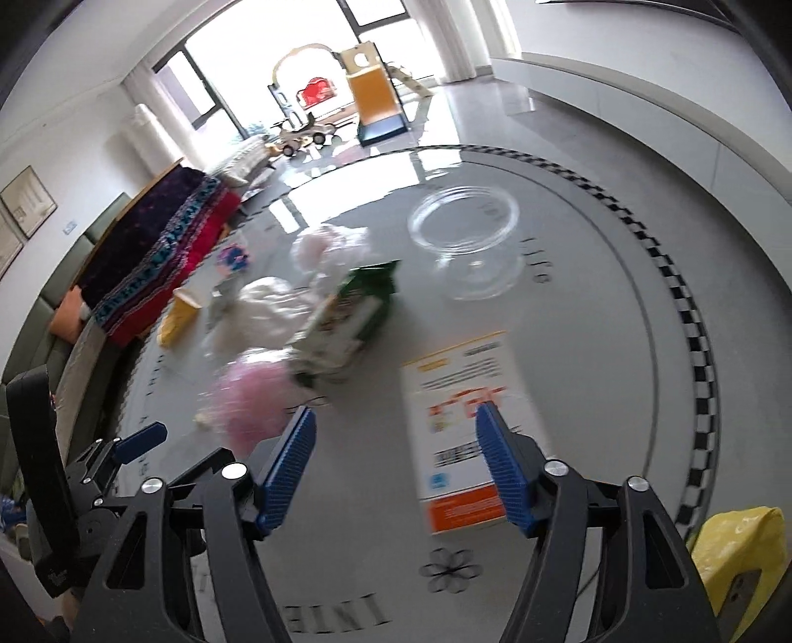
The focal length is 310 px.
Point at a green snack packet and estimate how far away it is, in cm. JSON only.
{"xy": [350, 315], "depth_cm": 20.2}
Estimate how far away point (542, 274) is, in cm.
21.7
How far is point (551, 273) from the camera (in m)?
0.215
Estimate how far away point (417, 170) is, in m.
0.386
